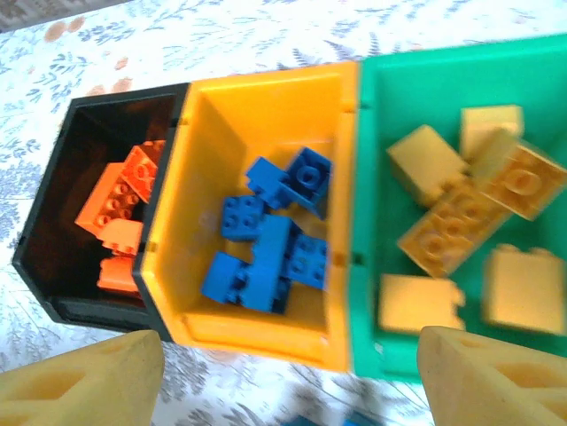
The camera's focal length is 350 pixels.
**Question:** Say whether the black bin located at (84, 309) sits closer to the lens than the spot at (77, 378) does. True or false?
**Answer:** False

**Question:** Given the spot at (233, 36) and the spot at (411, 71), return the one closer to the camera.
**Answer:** The spot at (411, 71)

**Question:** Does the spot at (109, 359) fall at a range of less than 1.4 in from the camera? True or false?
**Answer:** False

